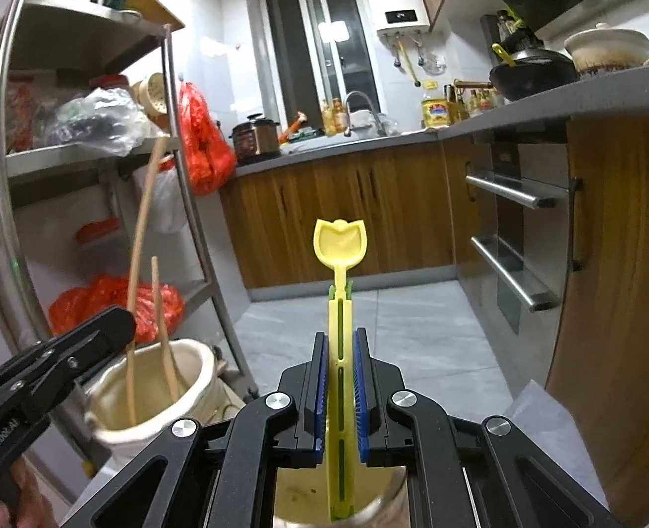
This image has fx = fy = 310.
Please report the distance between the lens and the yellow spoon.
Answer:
Roughly 14.9 cm
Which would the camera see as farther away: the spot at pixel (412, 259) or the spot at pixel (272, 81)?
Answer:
The spot at pixel (272, 81)
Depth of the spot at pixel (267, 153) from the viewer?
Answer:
Roughly 162.6 cm
